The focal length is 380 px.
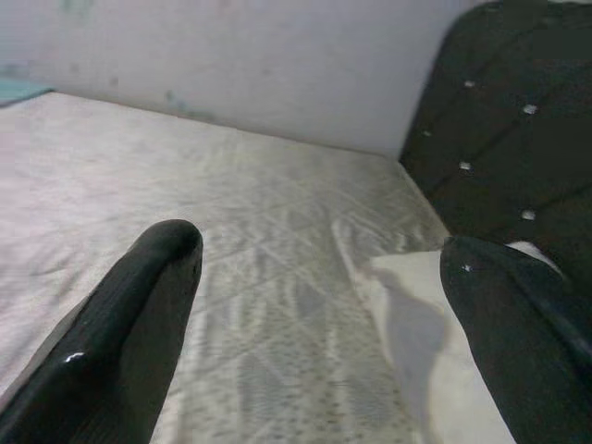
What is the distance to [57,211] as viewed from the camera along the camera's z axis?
2.353ft

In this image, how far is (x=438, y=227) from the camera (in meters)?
1.008

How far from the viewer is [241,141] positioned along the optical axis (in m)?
1.226

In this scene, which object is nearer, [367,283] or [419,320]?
[419,320]

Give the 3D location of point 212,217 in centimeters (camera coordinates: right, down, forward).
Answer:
(-19.1, -0.7, 81.5)

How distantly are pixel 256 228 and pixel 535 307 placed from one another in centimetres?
76.4

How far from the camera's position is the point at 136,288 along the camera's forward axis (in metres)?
0.069

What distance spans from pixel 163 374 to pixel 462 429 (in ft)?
1.388

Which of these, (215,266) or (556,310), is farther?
(215,266)

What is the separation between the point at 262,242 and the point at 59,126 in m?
0.702

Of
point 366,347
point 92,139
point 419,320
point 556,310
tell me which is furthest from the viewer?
point 92,139

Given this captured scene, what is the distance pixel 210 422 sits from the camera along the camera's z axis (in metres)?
0.448

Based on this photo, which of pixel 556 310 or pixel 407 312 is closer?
pixel 556 310

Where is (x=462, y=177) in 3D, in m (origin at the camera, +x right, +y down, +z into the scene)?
(0.419, -0.114, 0.974)

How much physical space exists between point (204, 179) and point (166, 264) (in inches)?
35.61

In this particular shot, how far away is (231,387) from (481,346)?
0.468 metres

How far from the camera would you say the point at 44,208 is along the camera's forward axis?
0.715 meters

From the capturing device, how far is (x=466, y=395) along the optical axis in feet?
1.372

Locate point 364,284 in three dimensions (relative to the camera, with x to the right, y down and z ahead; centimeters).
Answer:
(11.9, 11.7, 70.1)

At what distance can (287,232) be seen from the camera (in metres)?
0.833

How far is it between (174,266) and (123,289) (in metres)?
0.014

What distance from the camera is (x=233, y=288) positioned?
2.126 ft

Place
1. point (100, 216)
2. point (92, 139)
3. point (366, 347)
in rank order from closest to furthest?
1. point (366, 347)
2. point (100, 216)
3. point (92, 139)
